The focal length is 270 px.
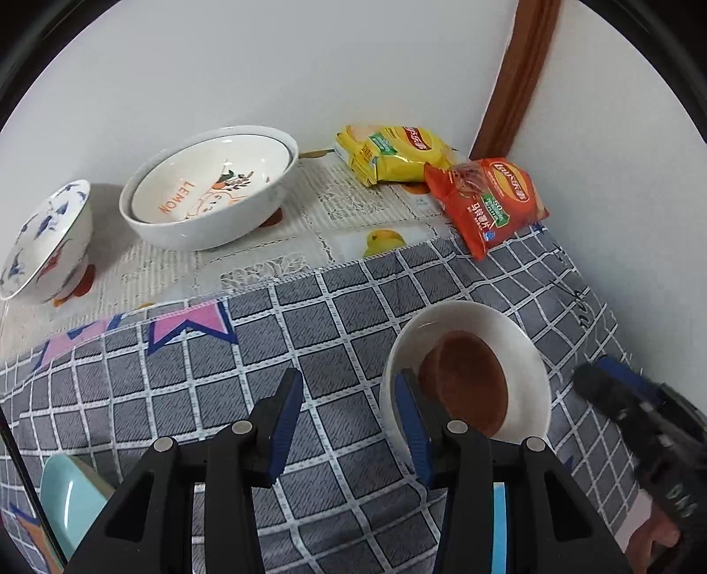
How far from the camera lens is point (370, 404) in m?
0.188

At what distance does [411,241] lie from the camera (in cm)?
27.0

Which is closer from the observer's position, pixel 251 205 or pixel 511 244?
pixel 251 205

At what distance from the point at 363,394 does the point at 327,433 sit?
0.039 meters

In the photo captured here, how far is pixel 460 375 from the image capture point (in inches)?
6.10

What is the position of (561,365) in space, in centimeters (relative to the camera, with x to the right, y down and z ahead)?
(20.8, 5.7, 20.2)

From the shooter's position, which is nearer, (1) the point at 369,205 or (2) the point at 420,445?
(2) the point at 420,445

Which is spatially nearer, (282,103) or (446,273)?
(446,273)

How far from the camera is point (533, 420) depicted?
0.142m

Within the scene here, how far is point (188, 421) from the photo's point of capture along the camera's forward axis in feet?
0.528

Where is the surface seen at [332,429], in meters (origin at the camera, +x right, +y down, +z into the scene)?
(-0.012, 0.084, 0.175)

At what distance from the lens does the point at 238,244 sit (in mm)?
248

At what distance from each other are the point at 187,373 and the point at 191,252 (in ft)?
0.428

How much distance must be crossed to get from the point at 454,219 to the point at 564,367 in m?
0.194

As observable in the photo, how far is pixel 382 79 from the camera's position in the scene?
30.2 centimetres

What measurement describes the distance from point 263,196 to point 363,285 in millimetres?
114

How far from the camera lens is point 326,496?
0.150m
